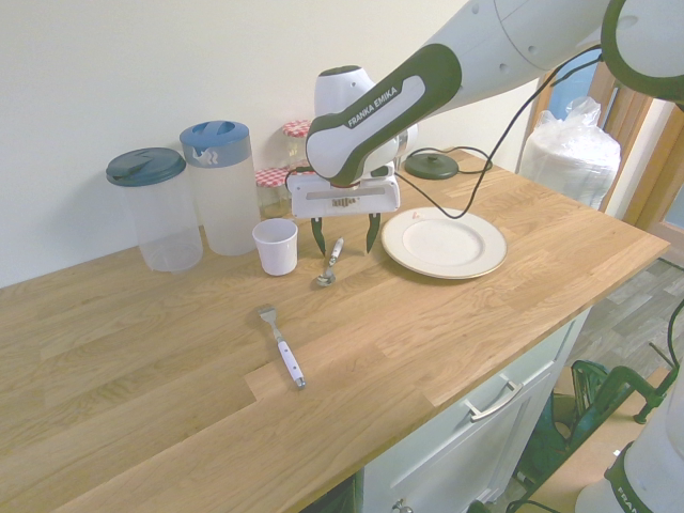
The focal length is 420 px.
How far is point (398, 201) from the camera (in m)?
0.77
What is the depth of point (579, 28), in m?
0.37
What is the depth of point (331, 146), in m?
0.55
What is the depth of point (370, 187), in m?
0.75
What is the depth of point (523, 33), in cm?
38.6
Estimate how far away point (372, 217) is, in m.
0.79
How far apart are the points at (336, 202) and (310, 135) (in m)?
0.21
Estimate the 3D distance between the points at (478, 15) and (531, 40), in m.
0.06
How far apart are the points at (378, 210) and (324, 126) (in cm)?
25.9
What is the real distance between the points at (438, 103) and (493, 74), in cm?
5.9
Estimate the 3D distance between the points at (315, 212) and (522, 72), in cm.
43.1
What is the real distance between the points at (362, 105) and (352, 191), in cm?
26.4
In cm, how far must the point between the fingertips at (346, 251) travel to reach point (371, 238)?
6.1
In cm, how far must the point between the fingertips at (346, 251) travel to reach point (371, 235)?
6.6
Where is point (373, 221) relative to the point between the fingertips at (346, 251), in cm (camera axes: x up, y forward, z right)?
5.6, -5.2, 5.0
